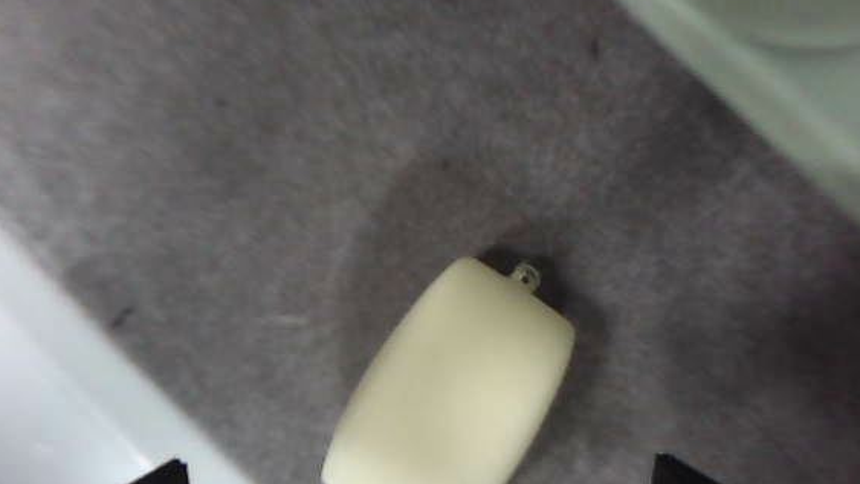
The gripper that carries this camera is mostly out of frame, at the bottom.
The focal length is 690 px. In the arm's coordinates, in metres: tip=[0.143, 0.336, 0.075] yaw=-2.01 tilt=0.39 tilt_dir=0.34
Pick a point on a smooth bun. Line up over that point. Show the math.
Smooth bun: at (452, 403)
Going straight down, the gripper lands at: (453, 446)
Gap right in the picture: about 0.000 m
Gap up in the picture: about 0.010 m
Picture right, in the arm's axes = (cos(yaw), sin(yaw)) = (cos(-2.01), sin(-2.01)) = (-0.425, -0.905)
Picture up, in the arm's axes = (-sin(yaw), cos(yaw)) = (0.905, -0.425)
Move = gap right * picture right + gap up * picture up = 0.000 * (-0.425, -0.905) + 0.010 * (0.905, -0.425) = (0.009, -0.004) m
Goal = tip + move = (0.143, 0.336) + (0.009, -0.004) = (0.152, 0.332) m
Distance to move = sqrt(0.009^2 + (-0.004)^2) = 0.010 m
Lined up before the move (within 0.02 m)? 0.010 < 0.02, so yes
